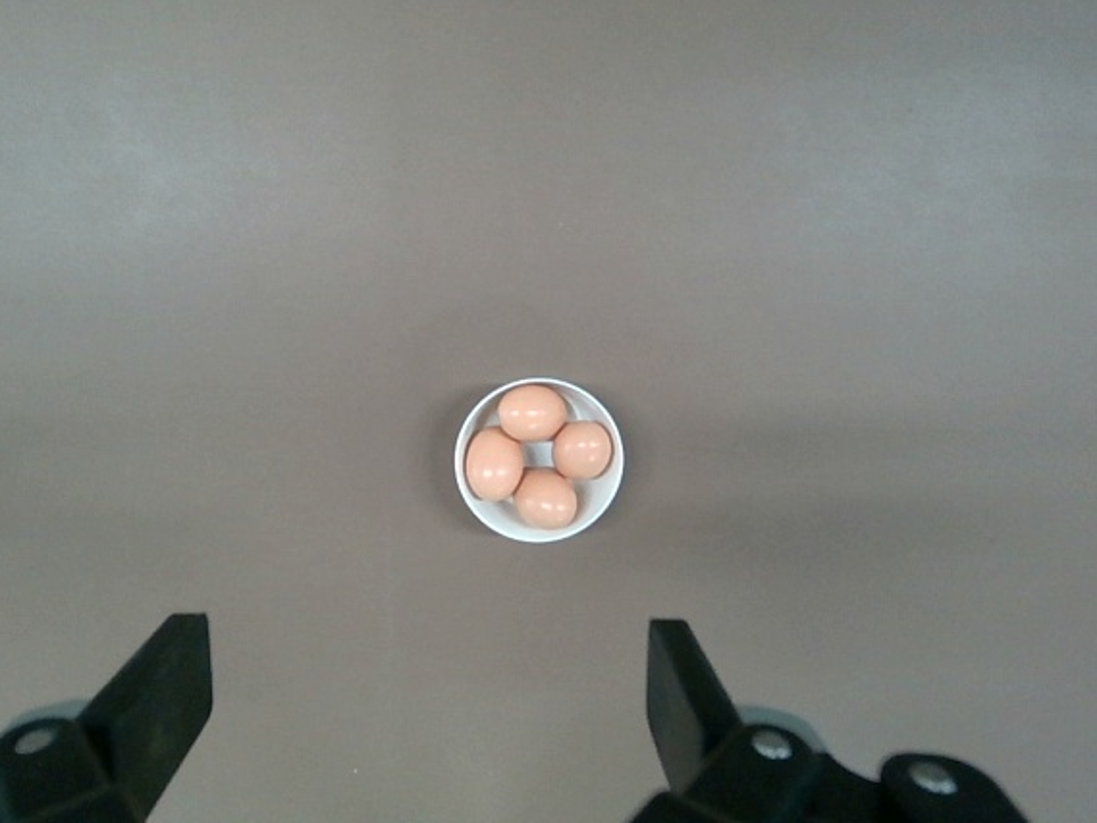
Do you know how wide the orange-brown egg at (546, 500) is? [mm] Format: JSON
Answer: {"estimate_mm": 44}
